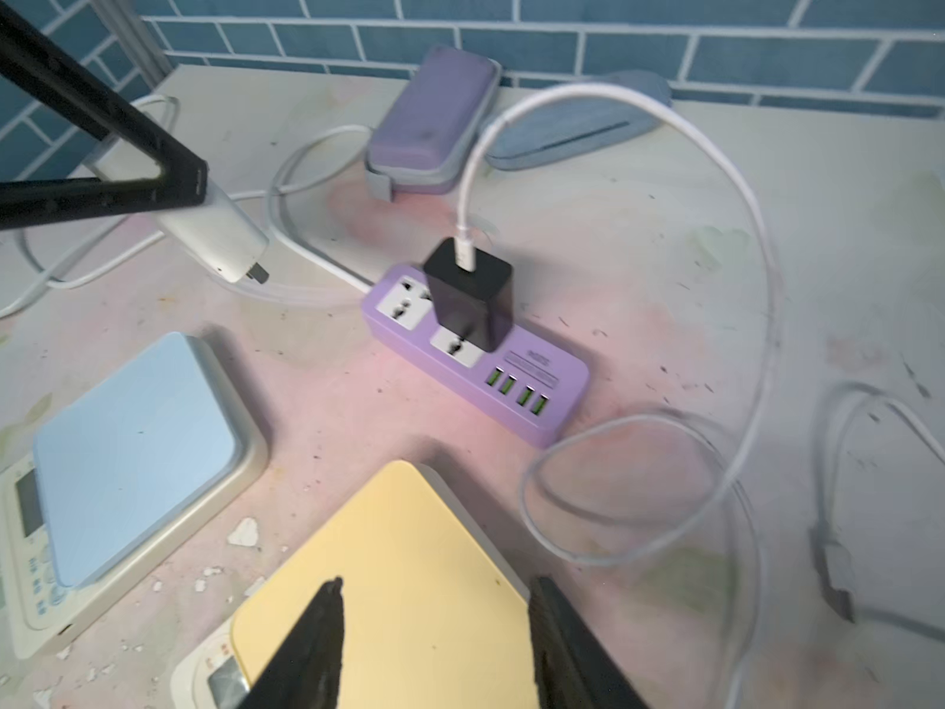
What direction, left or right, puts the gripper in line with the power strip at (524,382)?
right
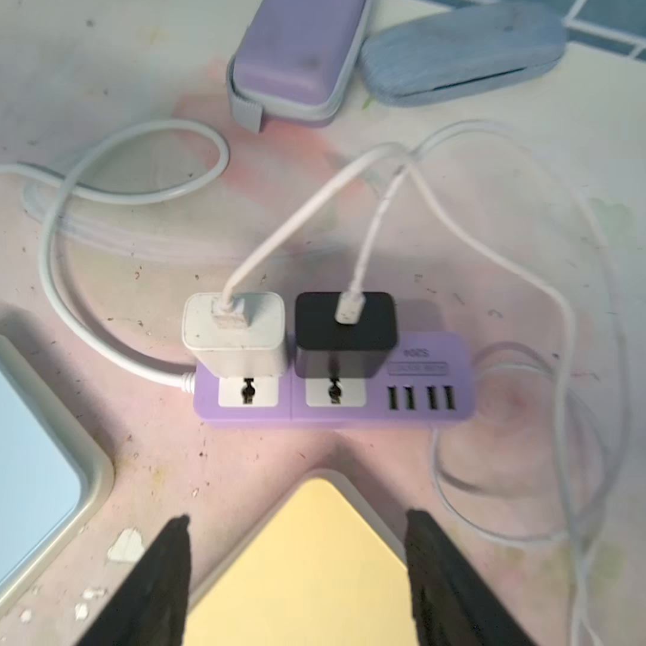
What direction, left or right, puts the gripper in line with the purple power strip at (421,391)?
right
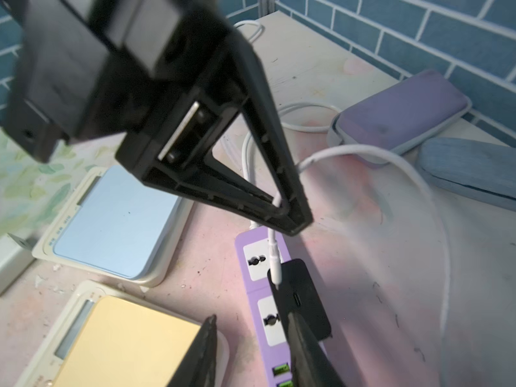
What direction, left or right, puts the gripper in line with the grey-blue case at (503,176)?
right
